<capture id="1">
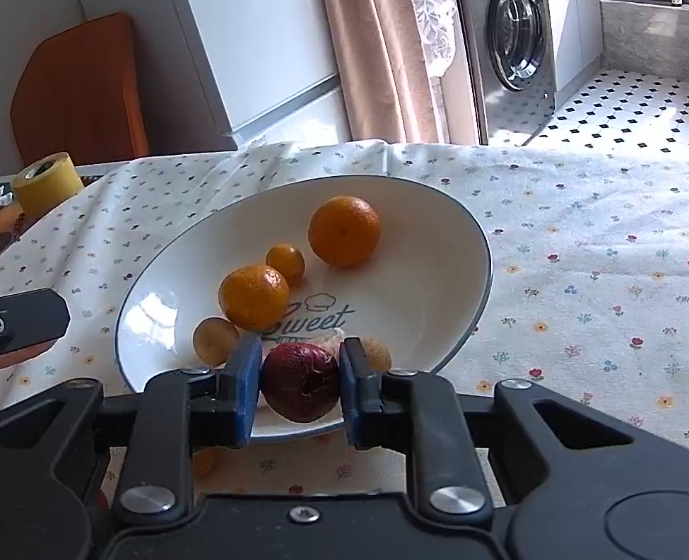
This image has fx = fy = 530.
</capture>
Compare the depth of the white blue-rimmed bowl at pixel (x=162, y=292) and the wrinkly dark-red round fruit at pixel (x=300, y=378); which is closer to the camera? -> The wrinkly dark-red round fruit
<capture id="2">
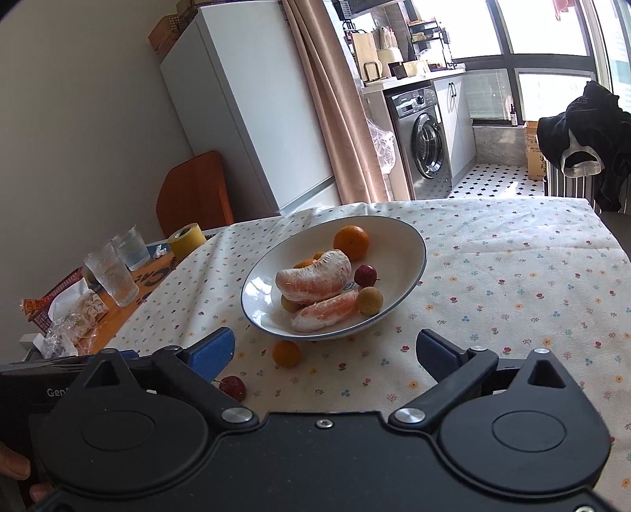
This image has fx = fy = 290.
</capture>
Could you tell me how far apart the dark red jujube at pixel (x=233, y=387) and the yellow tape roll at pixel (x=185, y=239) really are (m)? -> Approximately 0.41 meters
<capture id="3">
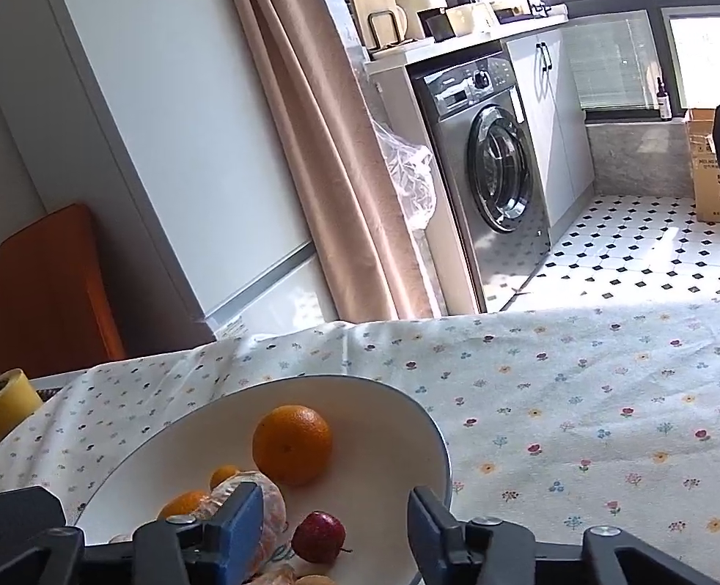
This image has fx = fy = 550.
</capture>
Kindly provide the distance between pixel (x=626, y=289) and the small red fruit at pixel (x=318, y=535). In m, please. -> Approximately 1.77 meters
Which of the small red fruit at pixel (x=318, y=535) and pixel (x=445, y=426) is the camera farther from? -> Pixel (x=445, y=426)
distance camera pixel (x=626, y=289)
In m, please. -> Approximately 1.73 meters
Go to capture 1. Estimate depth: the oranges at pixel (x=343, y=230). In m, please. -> Approximately 0.31 meters
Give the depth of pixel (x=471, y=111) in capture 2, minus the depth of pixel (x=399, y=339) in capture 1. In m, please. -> 1.95 meters
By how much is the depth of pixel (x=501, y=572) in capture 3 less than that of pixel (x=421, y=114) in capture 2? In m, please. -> 1.53 meters
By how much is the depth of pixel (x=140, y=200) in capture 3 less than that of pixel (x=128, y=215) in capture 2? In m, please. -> 0.20 meters
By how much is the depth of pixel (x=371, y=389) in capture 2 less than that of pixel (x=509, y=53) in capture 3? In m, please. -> 1.61 meters
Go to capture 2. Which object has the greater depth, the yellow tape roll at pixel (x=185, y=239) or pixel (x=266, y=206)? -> Pixel (x=266, y=206)
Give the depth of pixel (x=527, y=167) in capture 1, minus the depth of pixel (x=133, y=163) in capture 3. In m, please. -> -0.51 meters
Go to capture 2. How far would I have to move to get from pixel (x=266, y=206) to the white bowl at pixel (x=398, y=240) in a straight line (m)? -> Approximately 0.86 meters
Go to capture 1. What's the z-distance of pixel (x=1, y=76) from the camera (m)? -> Approximately 1.06 meters
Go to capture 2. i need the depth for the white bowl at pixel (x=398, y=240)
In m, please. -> Approximately 0.33 meters
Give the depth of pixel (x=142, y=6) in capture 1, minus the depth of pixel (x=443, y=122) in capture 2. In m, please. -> -0.88 meters
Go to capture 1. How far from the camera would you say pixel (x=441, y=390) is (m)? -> Approximately 0.09 meters
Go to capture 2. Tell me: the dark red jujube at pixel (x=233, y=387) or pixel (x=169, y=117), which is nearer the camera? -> The dark red jujube at pixel (x=233, y=387)
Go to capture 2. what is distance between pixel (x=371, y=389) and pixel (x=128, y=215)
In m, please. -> Approximately 1.36 meters
